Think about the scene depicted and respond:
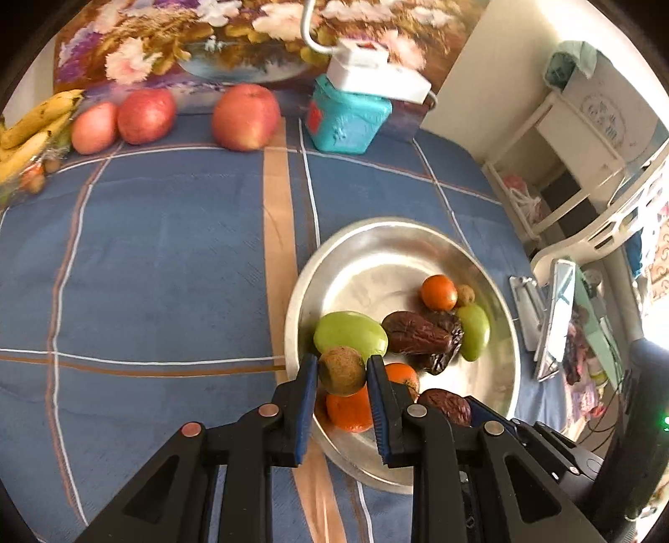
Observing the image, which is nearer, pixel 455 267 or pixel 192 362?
pixel 192 362

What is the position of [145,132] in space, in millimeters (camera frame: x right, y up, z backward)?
(-210, 175, -177)

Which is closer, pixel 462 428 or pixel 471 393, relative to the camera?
pixel 462 428

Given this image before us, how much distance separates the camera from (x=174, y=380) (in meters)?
0.140

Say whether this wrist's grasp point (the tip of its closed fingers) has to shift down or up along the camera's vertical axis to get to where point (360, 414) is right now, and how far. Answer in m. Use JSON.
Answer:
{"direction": "down", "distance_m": 0.040}

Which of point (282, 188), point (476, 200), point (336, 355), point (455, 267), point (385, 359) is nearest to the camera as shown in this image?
point (336, 355)

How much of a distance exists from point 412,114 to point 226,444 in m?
0.432

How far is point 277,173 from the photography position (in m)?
0.230

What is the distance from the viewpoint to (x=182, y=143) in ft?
0.691

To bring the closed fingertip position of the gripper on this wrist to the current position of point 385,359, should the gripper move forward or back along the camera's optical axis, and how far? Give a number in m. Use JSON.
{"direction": "forward", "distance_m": 0.069}

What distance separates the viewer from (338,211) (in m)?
0.233

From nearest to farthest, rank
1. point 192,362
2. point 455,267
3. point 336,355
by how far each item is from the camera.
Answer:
point 336,355
point 192,362
point 455,267

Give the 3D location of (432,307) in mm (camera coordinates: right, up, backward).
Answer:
(84, -12, -221)

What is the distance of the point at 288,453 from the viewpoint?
0.210 feet

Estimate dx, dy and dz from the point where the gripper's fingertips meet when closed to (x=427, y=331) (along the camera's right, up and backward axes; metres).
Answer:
(0.065, 0.007, -0.049)

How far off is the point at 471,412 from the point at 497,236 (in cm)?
31.3

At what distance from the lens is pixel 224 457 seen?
0.206 feet

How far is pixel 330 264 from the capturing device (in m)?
0.190

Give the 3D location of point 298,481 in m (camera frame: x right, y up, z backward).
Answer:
(-0.028, -0.130, -0.142)

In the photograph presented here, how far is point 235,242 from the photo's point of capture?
0.189 meters

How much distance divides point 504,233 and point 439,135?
0.249 m

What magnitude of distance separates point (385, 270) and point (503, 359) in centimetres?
15.8

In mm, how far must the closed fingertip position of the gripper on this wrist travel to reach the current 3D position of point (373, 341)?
42

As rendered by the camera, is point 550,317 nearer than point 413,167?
Yes

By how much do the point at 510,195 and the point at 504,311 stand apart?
0.355 meters

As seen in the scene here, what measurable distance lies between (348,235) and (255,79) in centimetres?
25.2

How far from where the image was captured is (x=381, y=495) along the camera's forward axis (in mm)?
153
